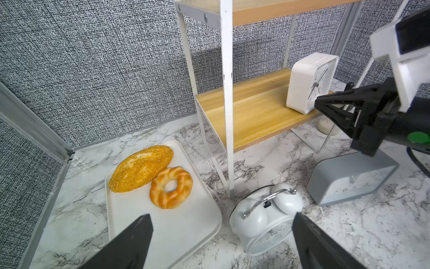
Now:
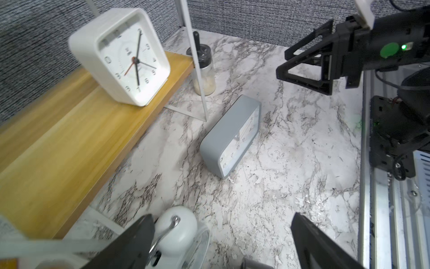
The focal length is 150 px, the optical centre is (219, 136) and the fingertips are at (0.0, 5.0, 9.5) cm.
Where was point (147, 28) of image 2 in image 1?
[331, 68]
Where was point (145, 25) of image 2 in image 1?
[331, 66]
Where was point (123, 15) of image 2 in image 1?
[327, 58]
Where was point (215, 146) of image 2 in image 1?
[330, 172]
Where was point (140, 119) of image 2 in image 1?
[292, 120]
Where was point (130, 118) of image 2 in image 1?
[286, 116]
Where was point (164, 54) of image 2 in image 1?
[329, 88]
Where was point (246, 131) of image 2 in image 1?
[361, 182]
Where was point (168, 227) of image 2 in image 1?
[288, 190]
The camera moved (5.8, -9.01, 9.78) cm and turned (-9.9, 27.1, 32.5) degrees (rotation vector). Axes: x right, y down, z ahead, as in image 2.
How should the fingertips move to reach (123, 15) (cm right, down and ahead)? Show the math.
Match in image 1: (327, 58)
Lens distortion: small
Without the rotation = (327, 58) rotated by (9.9, -27.1, -32.5) degrees = (191, 8)
Disparity in x = 191 − 123 = 68 px
Pixels from centre = 191 − 219 = -28 px
Depth = (focal length × move right − pixels from centre × move ahead) / disparity = (150 × 5.8 − (-28) × 9.78) / 68 = (870 − (-273.84)) / 68 = 1143.84 / 68 = 16.8 cm
Right of the camera ≈ -10.8 cm
Down from the camera ≈ -12.7 cm
Offset = (right, down, depth) − fingertips = (-10.8, -12.7, 16.8) − (0.0, 5.0, 9.5) = (-10.8, -17.7, 7.3) cm
Between the fingers? no
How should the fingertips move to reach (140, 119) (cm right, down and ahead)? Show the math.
Match in image 1: (292, 120)
Lens distortion: small
Without the rotation = (292, 120) rotated by (9.9, -27.1, -32.5) degrees = (195, 80)
Disparity in x = 195 − 140 = 55 px
Pixels from centre = 195 − 219 = -24 px
Depth = (focal length × move right − pixels from centre × move ahead) / disparity = (150 × 5.8 − (-24) × 9.78) / 55 = (870 − (-234.72)) / 55 = 1104.72 / 55 = 20.1 cm
Right of the camera = (x − centre x) × depth / focal length = (140 − 219) × 20.1 / 150 = -10.6 cm
Down from the camera = (y − centre y) × depth / focal length = (119 − 136) × 20.1 / 150 = -2.3 cm
Offset = (right, down, depth) − fingertips = (-10.6, -2.3, 20.1) − (0.0, 5.0, 9.5) = (-10.6, -7.3, 10.6) cm
Between the fingers? no
